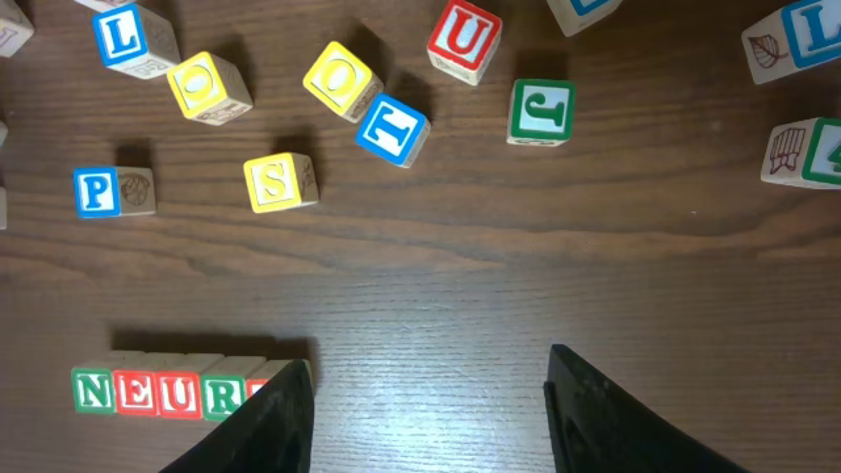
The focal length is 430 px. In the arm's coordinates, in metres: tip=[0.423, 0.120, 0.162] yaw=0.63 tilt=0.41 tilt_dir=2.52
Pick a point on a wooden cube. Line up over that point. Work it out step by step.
Wooden cube: pixel (205, 79)
Spot straight below the gripper: (454, 279)
Error right in the image ≈ -0.138 m
Error up in the image ≈ 0.116 m
Image right, in the arm's axes = (cos(yaw), sin(yaw)) = (cos(0.63), sin(0.63)) = (0.808, 0.589)
Image up, in the arm's axes = (-sin(yaw), cos(yaw)) = (-0.589, 0.808)
Move = error right × image right + error up × image up = -0.138 × (0.808, 0.589) + 0.116 × (-0.589, 0.808) = (-0.180, 0.012) m
Target = tip + move = (0.423, 0.120) + (-0.180, 0.012) = (0.243, 0.132) m
Distance to move = √((-0.180)² + 0.012²) = 0.180 m
Lined up before the move (within 0.02 m)? 0.180 ≥ 0.02, so no
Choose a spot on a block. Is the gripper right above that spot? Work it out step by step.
Block: pixel (343, 83)
Spot straight below the gripper: (454, 279)
Error right in the image ≈ -0.058 m
Error up in the image ≈ 0.110 m
Image right, in the arm's axes = (cos(yaw), sin(yaw)) = (cos(0.63), sin(0.63)) = (0.808, 0.589)
Image up, in the arm's axes = (-sin(yaw), cos(yaw)) = (-0.589, 0.808)
Move = error right × image right + error up × image up = -0.058 × (0.808, 0.589) + 0.110 × (-0.589, 0.808) = (-0.112, 0.055) m
Target = tip + move = (0.423, 0.120) + (-0.112, 0.055) = (0.311, 0.175) m
Distance to move = √((-0.112)² + 0.055²) = 0.125 m
Lined up (within 0.02 m)? 0.125 ≥ 0.02, so no
